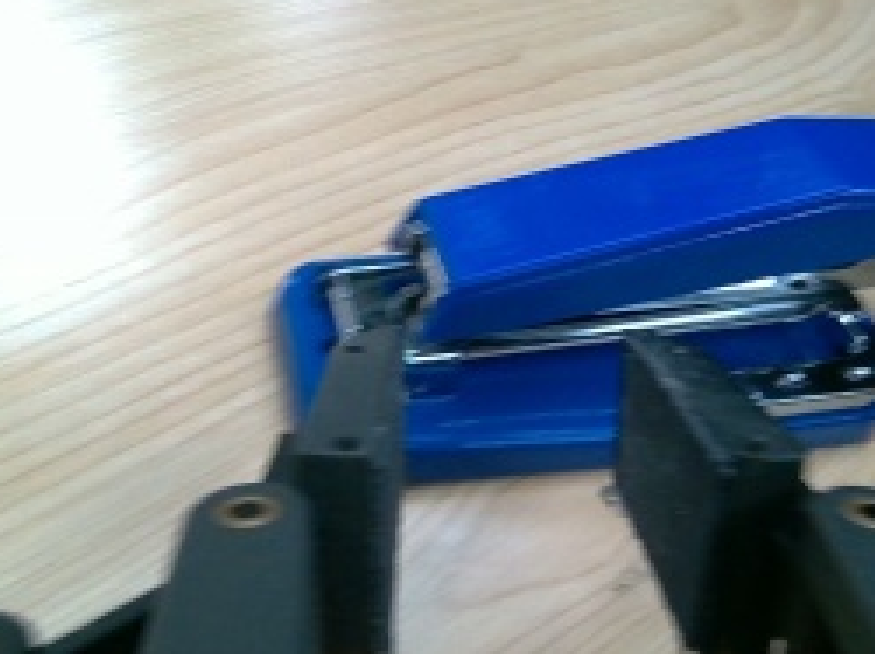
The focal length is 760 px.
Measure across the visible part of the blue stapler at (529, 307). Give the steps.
Physical size ≈ 12.4 cm
Endpoints: (281, 331), (863, 276)
Size in the image = √((863 − 281)² + (331 − 276)²) = 585 px
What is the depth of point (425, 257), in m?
0.131
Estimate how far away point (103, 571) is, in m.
0.115
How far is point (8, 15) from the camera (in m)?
0.206
